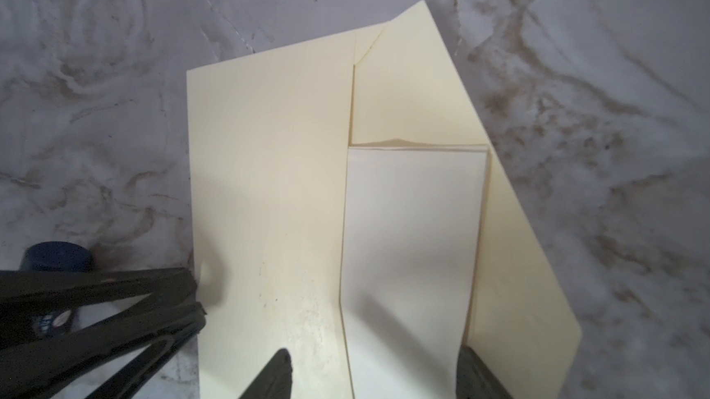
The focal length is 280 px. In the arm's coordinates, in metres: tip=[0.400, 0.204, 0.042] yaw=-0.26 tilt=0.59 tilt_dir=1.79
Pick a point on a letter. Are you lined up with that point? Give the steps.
Letter: pixel (412, 225)
Going straight down, the gripper lands at: (384, 339)
Offset right in the picture ≈ 0.012 m
Offset up in the picture ≈ 0.044 m
Picture right, in the arm's axes = (cos(yaw), sin(yaw)) = (cos(-0.26), sin(-0.26)) = (0.966, -0.257)
Picture up, in the arm's axes = (-sin(yaw), cos(yaw)) = (0.257, 0.966)
Move = offset right × picture right + offset up × picture up = 0.012 × (0.966, -0.257) + 0.044 × (0.257, 0.966) = (0.023, 0.039) m
Goal = tip + move = (0.400, 0.204) + (0.023, 0.039) = (0.423, 0.243) m
Distance to move = √(0.023² + 0.039²) = 0.045 m
Lined up (within 0.02 m)? 0.045 ≥ 0.02, so no
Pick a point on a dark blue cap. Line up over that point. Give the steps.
Dark blue cap: pixel (56, 255)
Going straight down, the gripper lands at: (384, 339)
Offset right in the picture ≈ -0.183 m
Offset up in the picture ≈ 0.028 m
Picture right, in the arm's axes = (cos(yaw), sin(yaw)) = (cos(-0.26), sin(-0.26)) = (0.966, -0.257)
Picture up, in the arm's axes = (-sin(yaw), cos(yaw)) = (0.257, 0.966)
Move = offset right × picture right + offset up × picture up = -0.183 × (0.966, -0.257) + 0.028 × (0.257, 0.966) = (-0.170, 0.074) m
Goal = tip + move = (0.400, 0.204) + (-0.170, 0.074) = (0.230, 0.278) m
Distance to move = √((-0.170)² + 0.074²) = 0.185 m
Lined up already (within 0.02 m)? 0.185 ≥ 0.02, so no
